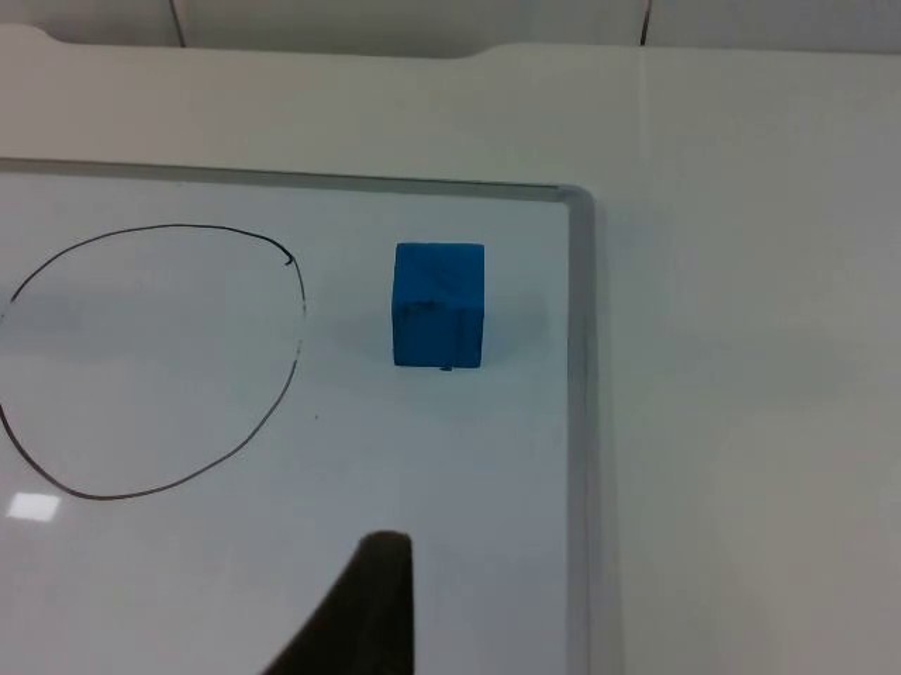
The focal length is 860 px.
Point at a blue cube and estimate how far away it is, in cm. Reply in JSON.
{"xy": [439, 277], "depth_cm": 45.8}
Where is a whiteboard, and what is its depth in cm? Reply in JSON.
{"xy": [148, 348], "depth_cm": 49.6}
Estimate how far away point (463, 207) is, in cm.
57.8
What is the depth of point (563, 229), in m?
0.56
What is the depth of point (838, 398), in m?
0.47
